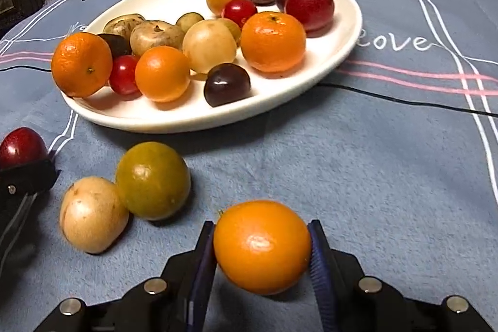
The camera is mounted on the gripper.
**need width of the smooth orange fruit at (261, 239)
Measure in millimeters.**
34 mm

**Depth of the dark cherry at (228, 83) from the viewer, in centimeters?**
17 cm

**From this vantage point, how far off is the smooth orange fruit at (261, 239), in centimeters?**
10 cm

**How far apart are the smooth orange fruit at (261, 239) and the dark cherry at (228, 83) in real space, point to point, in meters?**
0.10 m

